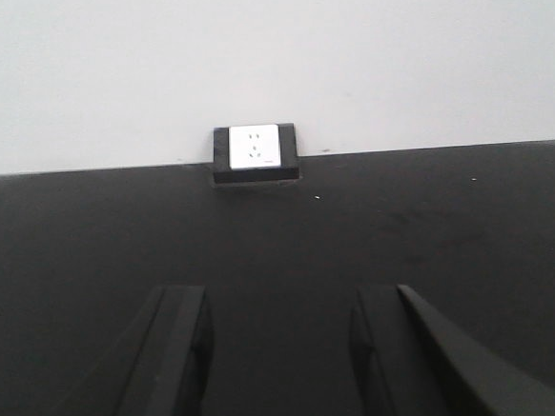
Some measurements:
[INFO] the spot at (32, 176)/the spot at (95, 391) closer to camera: The spot at (95, 391)
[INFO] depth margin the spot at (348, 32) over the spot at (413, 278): 18.7 cm
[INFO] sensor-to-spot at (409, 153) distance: 85.2 cm
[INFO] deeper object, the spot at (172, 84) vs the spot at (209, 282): The spot at (172, 84)
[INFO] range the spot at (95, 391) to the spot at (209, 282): 51.3 cm
